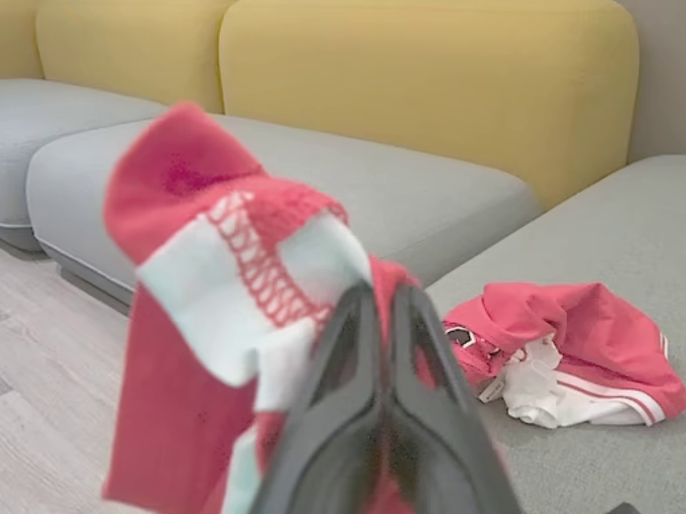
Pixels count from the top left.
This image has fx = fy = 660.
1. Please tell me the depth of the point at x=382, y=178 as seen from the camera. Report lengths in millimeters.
Roughly 1195 mm
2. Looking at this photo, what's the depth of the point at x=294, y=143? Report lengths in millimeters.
Roughly 1453 mm
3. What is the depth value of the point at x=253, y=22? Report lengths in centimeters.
Roughly 183.8 cm
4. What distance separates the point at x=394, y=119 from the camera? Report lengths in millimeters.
Roughly 1543 mm
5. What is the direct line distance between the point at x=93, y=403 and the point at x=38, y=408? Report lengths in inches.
Roughly 3.8 in
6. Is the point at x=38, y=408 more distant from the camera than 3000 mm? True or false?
False
